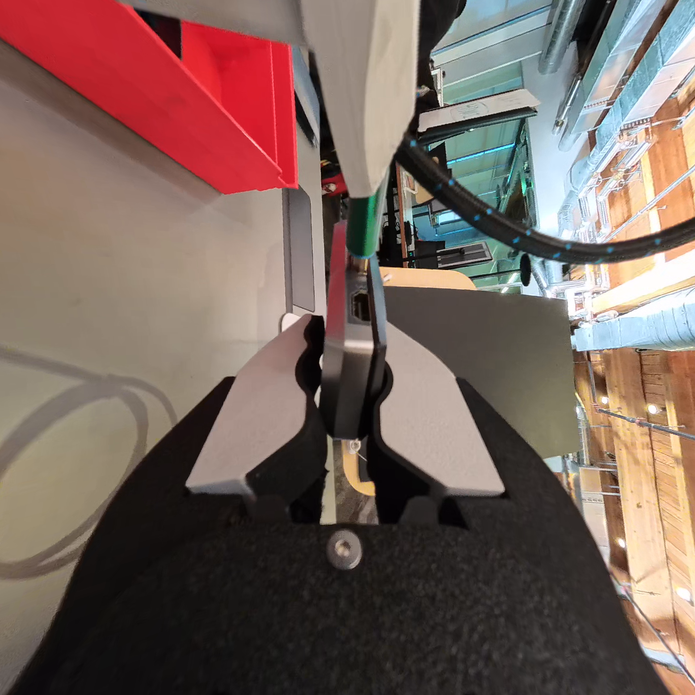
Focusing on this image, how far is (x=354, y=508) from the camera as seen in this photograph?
2.683 metres

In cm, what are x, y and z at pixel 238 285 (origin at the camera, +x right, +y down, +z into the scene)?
(-14.9, -8.5, 39.8)

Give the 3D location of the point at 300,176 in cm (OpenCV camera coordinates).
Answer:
(-9.7, -35.5, 60.5)

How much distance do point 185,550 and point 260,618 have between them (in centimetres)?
1.7

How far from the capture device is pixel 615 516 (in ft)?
14.745

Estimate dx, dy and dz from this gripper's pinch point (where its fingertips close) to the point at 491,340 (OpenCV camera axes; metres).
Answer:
(0.241, -0.002, 0.347)

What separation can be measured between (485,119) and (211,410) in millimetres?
1073

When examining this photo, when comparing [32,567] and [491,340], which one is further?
[491,340]

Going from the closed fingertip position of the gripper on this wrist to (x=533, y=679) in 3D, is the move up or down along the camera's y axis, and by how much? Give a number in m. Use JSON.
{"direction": "down", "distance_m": 0.053}

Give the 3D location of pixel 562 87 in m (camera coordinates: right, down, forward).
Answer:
(3.405, -4.109, 4.614)

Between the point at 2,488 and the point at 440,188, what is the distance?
0.287m

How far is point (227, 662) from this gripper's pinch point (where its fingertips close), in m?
0.118

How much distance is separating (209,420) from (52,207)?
0.835ft

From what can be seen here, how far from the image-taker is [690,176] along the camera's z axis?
10.240 feet

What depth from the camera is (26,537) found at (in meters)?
0.187

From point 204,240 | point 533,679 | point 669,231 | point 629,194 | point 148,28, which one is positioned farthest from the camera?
point 629,194

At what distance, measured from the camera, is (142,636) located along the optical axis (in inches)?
1.57

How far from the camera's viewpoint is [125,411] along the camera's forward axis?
0.249 m

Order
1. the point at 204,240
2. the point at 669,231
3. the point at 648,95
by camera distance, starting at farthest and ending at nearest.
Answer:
the point at 648,95
the point at 204,240
the point at 669,231

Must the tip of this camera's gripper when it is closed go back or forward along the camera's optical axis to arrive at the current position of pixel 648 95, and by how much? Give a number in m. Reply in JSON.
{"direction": "forward", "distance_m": 2.640}

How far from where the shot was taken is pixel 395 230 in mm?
2521

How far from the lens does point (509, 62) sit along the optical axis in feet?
15.768

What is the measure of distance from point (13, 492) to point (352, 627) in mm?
259

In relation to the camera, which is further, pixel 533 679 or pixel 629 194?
pixel 629 194

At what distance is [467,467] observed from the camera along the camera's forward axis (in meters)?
0.067

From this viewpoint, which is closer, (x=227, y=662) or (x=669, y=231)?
(x=227, y=662)

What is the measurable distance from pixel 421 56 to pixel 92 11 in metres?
1.237
